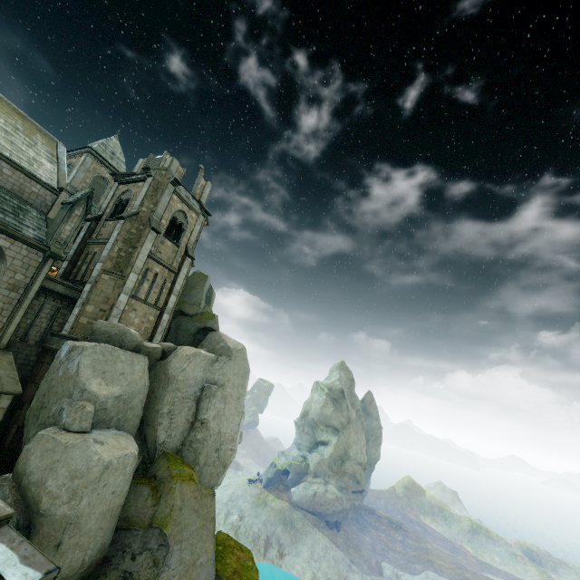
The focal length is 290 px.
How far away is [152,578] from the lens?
13.6 m

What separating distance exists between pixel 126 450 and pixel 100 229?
17308 mm

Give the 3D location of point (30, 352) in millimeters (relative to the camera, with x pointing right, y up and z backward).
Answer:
(-16270, -3890, -18172)

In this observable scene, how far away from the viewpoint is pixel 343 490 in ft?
172

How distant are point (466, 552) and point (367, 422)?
1096 inches

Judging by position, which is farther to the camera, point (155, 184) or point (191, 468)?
point (155, 184)

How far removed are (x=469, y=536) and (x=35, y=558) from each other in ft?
275

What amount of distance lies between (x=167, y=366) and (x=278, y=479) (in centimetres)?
4538

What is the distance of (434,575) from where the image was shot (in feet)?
140

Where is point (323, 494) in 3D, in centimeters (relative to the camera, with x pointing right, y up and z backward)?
(561, -3466, -4919)

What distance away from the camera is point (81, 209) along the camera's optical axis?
1981 centimetres

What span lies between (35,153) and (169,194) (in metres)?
9.69

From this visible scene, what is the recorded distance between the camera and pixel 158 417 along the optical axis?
60.5ft

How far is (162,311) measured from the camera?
78.7 ft

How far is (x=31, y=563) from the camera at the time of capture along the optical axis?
5270 millimetres

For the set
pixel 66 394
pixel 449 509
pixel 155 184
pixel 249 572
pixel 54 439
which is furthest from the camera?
pixel 449 509

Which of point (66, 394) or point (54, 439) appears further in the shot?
point (66, 394)

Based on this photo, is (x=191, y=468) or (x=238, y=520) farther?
(x=238, y=520)

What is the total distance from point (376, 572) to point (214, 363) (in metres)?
44.3

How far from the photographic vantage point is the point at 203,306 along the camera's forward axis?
29125 mm

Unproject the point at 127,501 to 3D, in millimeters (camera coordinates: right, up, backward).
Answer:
(-8436, -10974, -15039)

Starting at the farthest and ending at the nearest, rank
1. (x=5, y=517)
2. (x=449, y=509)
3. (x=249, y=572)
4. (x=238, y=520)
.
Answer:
1. (x=449, y=509)
2. (x=238, y=520)
3. (x=249, y=572)
4. (x=5, y=517)

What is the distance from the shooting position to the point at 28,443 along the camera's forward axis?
1350 cm
